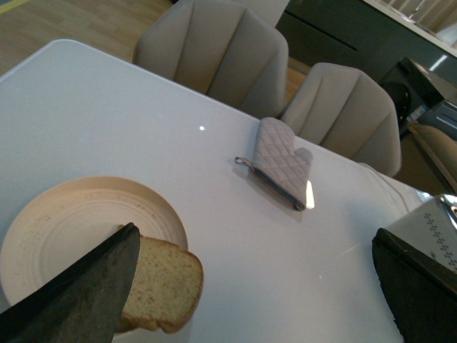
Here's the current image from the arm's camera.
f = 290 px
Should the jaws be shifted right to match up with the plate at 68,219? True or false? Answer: False
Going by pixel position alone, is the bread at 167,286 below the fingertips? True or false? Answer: True
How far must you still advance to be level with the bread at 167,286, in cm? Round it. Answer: 15 cm
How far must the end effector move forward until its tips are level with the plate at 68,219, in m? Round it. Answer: 0.23 m
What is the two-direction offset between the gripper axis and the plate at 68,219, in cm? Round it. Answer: Left by 23 cm, down by 18 cm
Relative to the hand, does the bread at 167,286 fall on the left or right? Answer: Left
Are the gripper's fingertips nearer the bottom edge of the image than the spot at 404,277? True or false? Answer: False
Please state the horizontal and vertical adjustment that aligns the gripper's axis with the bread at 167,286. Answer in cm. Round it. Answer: Left by 8 cm, down by 22 cm
